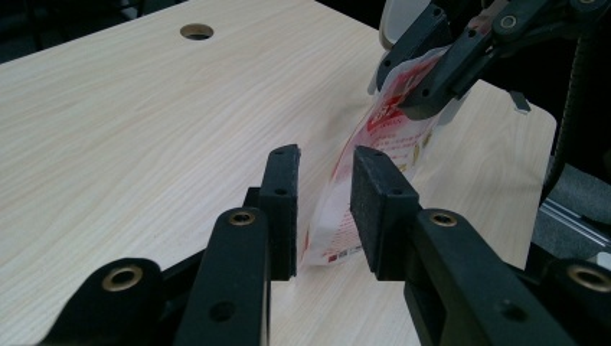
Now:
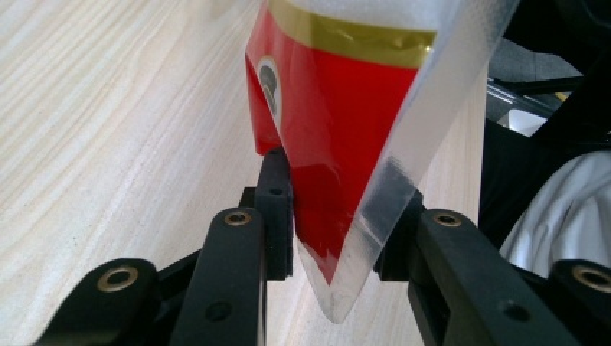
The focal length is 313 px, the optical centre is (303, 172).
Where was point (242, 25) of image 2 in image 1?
[345, 145]
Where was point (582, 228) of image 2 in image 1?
out of view
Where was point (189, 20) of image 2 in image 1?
[311, 138]
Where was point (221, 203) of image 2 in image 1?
[311, 263]
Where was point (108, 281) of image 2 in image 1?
on the gripper
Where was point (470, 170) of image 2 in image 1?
hidden
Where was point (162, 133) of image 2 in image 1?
hidden
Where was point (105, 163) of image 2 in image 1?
hidden
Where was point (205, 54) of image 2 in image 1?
[318, 161]
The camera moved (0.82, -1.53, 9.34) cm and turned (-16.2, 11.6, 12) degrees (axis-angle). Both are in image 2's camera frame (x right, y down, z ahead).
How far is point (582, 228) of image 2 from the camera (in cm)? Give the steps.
Same point in image 1: out of view, so can't triangulate
Estimated depth: about 24.3 cm
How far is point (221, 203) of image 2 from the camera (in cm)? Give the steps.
Same point in image 1: (311, 263)
Lens distortion: small
With the camera's turn undone = (311, 263) rotated by (16.2, -11.6, -12) degrees = (257, 176)
Disparity in x = 257 - 221 = 36 px
Pixels from centre = 257 - 303 = -46 px
Depth = (focal length * move right - pixels from centre * move ahead) / disparity = (313 * 0.82 - (-46) * 9.34) / 36 = (256.66 - (-429.64)) / 36 = 686.3 / 36 = 19.1 cm
